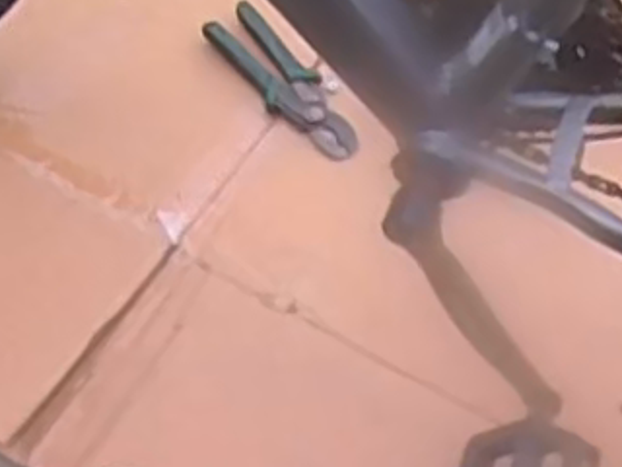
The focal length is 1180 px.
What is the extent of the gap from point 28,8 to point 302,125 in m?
0.278

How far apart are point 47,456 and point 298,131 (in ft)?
1.056

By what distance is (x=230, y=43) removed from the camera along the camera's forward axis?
99.9 centimetres

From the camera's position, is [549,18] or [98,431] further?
[98,431]

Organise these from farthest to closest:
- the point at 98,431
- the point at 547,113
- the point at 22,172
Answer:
the point at 22,172 → the point at 98,431 → the point at 547,113

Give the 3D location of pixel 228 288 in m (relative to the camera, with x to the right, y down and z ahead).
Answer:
(-0.062, 0.042, 0.895)

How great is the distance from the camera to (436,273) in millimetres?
655

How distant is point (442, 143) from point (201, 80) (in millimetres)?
408

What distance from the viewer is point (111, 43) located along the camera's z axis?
3.336 ft

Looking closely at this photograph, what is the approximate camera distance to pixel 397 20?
1.947 feet

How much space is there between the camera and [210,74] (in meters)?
0.991

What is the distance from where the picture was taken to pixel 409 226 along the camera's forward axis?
63.6 cm

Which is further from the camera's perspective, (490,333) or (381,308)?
(381,308)

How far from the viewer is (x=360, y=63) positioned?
0.604m

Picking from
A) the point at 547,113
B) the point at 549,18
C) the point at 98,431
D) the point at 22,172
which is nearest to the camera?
the point at 549,18

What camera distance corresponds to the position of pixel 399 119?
2.033 feet

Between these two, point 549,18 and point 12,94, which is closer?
point 549,18

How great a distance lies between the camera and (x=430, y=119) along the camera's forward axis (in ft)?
2.043

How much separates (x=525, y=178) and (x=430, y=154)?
5.1 cm

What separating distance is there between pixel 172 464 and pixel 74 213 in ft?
0.691

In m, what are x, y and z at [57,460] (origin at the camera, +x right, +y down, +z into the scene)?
(-0.178, 0.158, 0.836)

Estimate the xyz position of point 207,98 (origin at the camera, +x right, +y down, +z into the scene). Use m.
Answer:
(-0.087, -0.113, 0.982)

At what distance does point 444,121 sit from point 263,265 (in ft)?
1.036
